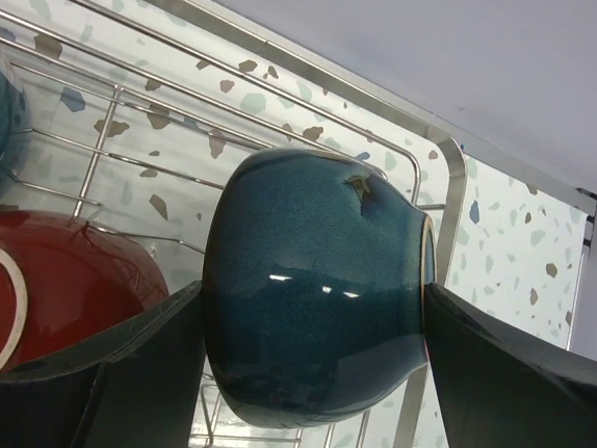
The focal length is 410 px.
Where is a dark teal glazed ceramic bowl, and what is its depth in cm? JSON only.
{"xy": [319, 263], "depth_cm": 12.5}
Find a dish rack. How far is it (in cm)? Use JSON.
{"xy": [167, 117], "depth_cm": 27.1}
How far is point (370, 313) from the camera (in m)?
0.126
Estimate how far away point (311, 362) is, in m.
0.123
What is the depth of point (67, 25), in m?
0.247
